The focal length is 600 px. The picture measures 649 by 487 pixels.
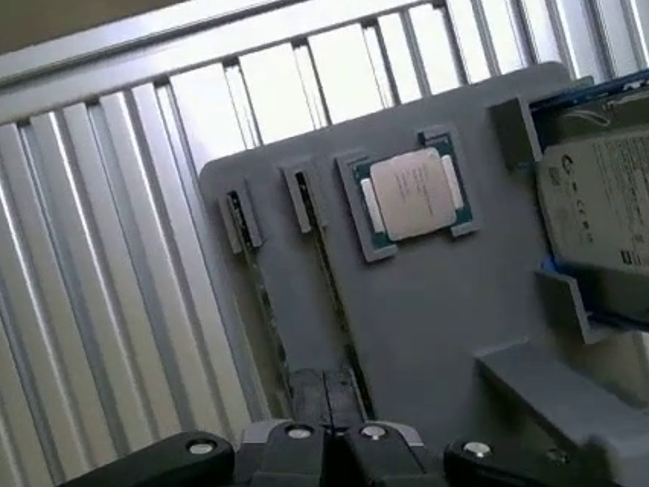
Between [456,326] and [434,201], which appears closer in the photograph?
[434,201]

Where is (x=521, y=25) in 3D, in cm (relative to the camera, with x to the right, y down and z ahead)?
(11.0, -12.3, 33.9)

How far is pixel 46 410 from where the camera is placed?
32.7cm

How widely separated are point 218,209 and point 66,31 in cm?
94.3

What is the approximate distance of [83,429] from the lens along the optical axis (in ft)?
1.083

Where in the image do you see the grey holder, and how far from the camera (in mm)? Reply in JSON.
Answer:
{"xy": [445, 303], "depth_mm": 334}

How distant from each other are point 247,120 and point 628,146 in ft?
0.611

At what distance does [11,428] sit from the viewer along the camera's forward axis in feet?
1.071

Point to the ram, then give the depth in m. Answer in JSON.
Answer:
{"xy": [331, 280], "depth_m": 0.316}

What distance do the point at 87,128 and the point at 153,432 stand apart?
0.174m

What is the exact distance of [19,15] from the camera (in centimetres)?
106.3

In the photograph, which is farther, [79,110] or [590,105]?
[79,110]

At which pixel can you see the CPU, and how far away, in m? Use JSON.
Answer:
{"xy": [413, 192], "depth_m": 0.313}

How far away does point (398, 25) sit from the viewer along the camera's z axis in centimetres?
32.9

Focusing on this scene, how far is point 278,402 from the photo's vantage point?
13.19 inches

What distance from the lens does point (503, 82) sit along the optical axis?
32.9cm

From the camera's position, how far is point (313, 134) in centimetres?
32.2

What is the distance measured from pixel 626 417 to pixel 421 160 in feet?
0.492

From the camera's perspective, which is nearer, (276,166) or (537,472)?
(537,472)

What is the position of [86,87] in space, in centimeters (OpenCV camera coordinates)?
(-13.2, -8.6, 31.8)
